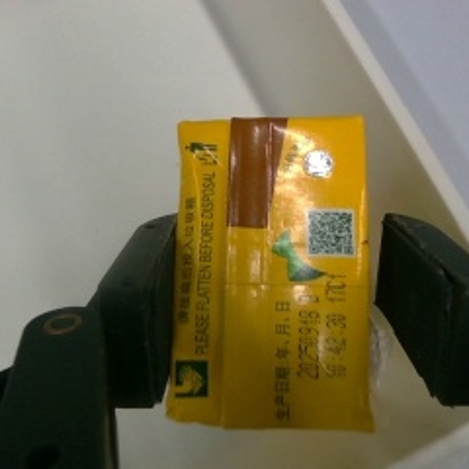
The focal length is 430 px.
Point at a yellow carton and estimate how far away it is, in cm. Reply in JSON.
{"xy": [270, 358], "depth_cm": 9.0}
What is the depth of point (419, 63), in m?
0.21
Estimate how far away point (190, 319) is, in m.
0.08
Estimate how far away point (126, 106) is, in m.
0.21
